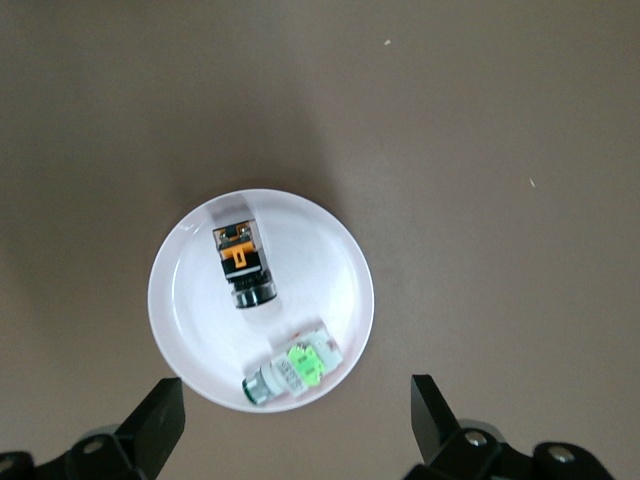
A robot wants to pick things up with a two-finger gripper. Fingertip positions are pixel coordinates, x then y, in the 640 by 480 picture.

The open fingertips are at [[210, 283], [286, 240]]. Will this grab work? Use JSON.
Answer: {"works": true}

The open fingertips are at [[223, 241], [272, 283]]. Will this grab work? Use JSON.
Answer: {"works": false, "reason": "too_narrow"}

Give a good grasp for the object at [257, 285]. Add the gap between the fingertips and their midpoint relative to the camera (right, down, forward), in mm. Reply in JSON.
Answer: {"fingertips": [[217, 270], [278, 253]], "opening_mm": 51, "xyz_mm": [-60, 17, 313]}

